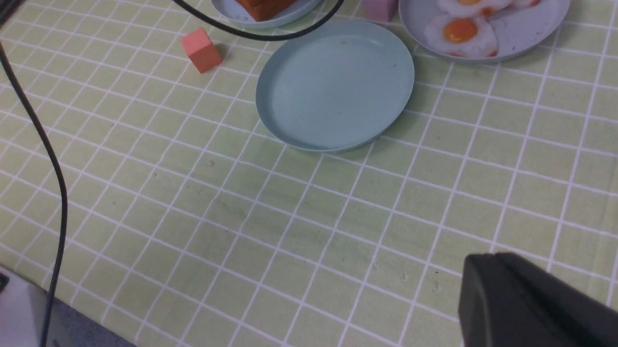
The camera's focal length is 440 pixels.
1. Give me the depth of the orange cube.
0.572 m.
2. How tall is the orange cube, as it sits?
0.037 m.
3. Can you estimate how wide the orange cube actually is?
0.036 m.
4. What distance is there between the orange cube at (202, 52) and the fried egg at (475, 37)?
0.337 m.
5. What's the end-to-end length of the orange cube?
0.052 m.
